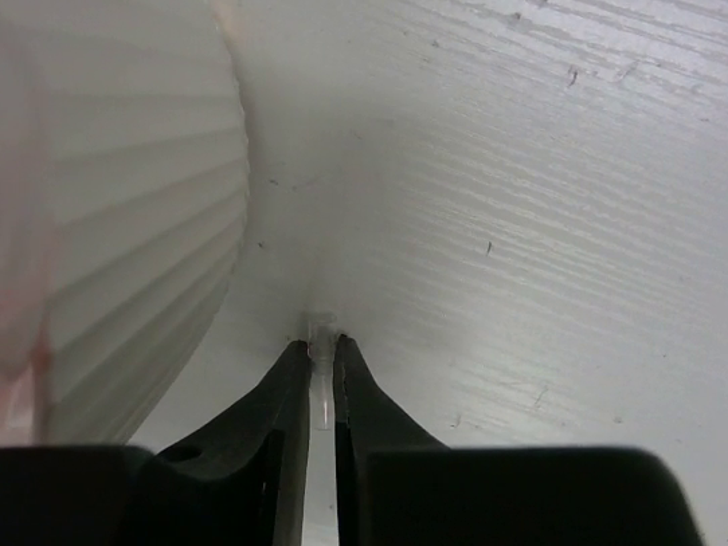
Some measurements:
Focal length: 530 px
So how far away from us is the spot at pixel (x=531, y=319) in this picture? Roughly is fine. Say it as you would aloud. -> Fourteen centimetres.
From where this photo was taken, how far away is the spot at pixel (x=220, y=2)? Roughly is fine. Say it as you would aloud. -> Twelve centimetres.
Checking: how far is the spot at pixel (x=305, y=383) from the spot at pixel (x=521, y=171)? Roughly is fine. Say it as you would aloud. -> Seven centimetres.
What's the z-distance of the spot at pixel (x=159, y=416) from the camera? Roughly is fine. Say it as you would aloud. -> Sixteen centimetres.
